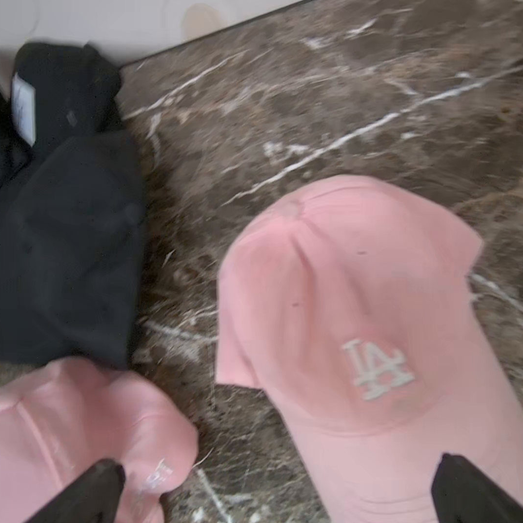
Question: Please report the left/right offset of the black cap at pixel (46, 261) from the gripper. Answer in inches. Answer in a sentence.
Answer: I need to move sideways to line up with the black cap at pixel (46, 261), and the move is 6.6 in to the left.

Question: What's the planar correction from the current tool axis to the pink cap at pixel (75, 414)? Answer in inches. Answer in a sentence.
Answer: Aligning the claw with the pink cap at pixel (75, 414) in the end effector's frame takes 5.4 in to the left and 3.1 in down.

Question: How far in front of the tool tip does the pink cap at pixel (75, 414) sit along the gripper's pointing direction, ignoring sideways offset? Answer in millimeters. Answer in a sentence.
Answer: The pink cap at pixel (75, 414) lies ahead of the gripper tips, along the gripper axis, by 94 mm.

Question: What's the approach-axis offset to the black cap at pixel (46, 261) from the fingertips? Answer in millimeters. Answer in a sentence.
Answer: Along the gripper's pointing direction, the black cap at pixel (46, 261) lies ahead of the fingertips by 152 mm.

